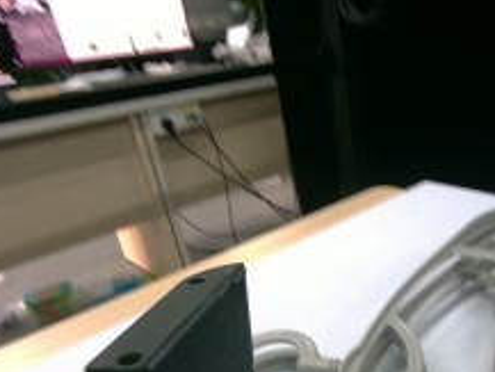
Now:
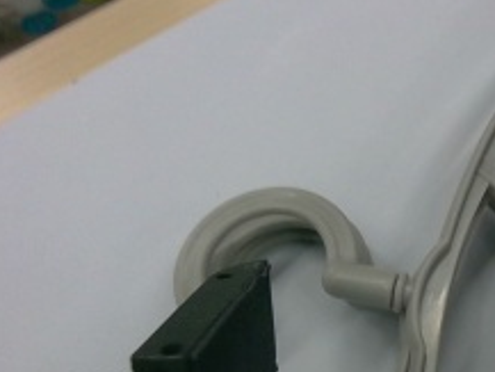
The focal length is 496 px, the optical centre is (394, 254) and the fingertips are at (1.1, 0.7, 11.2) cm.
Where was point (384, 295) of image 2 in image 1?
[325, 371]
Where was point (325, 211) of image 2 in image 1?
[299, 336]
